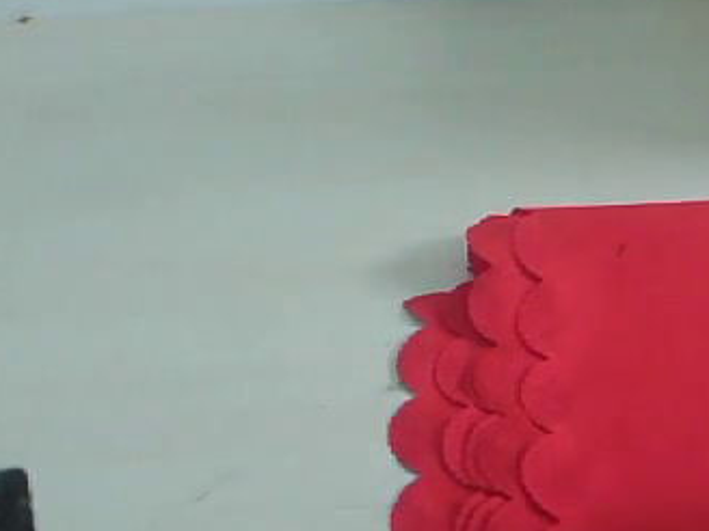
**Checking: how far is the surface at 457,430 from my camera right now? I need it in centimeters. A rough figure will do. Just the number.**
33

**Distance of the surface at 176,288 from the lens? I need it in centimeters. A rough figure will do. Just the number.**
41

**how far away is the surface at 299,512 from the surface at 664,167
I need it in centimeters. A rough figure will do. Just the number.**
22

